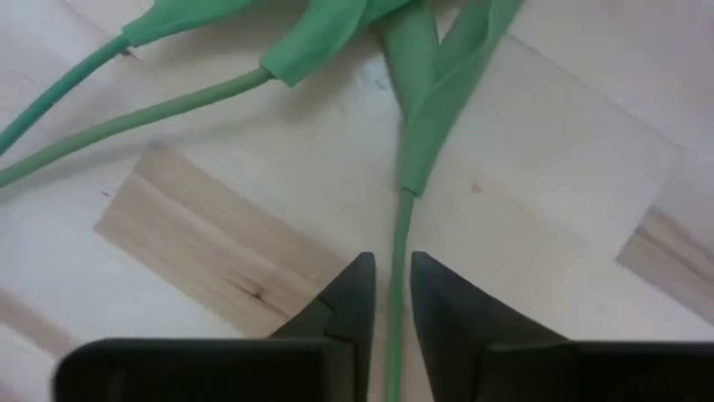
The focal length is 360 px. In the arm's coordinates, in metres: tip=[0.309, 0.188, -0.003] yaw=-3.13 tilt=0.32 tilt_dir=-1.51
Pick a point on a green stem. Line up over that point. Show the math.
Green stem: pixel (398, 251)
Going straight down, the gripper lands at: (390, 258)
Gap right in the image ~ 0.003 m
Gap up in the image ~ 0.002 m
Image right, in the arm's axes = (cos(yaw), sin(yaw)) = (cos(-3.13), sin(-3.13)) = (-1.000, -0.012)
Image up, in the arm's axes = (-sin(yaw), cos(yaw)) = (0.012, -1.000)
Move = gap right * image right + gap up * image up = 0.003 * (-1.000, -0.012) + 0.002 * (0.012, -1.000) = (-0.003, -0.002) m
Target = tip + move = (0.309, 0.188) + (-0.003, -0.002) = (0.306, 0.186) m
Distance to move = sqrt((-0.003)**2 + (-0.002)**2) = 0.004 m
Lined up to begin with (within 0.02 m)? 0.004 < 0.02, so yes
